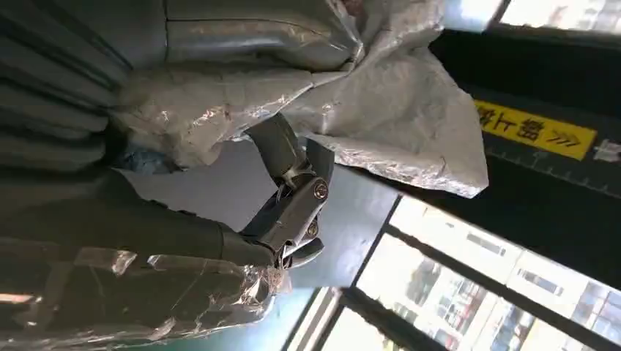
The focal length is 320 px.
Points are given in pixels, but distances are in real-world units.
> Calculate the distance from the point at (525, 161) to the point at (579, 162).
3.0 cm
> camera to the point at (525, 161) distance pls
22.5 cm
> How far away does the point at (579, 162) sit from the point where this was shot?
20.9 cm
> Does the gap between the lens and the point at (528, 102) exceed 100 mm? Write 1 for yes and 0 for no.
1
